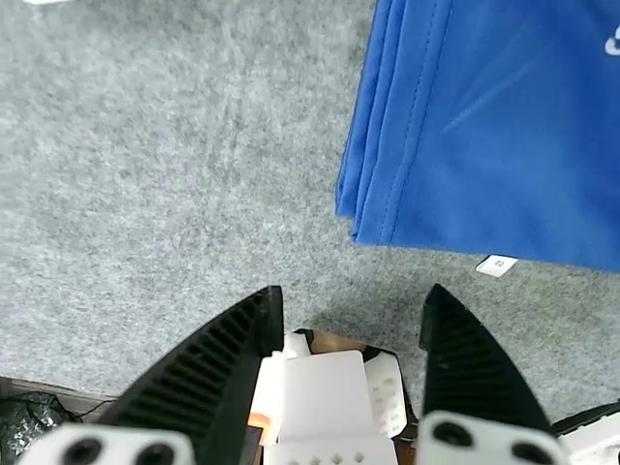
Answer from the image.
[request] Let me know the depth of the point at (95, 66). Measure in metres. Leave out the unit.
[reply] 0.171
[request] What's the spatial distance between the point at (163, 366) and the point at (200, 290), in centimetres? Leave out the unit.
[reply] 14.0
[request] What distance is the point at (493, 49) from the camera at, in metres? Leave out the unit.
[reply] 0.165
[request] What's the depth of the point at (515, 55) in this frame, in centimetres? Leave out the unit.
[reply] 16.6
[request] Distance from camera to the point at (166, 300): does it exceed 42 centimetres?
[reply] no
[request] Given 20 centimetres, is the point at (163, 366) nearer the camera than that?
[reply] yes
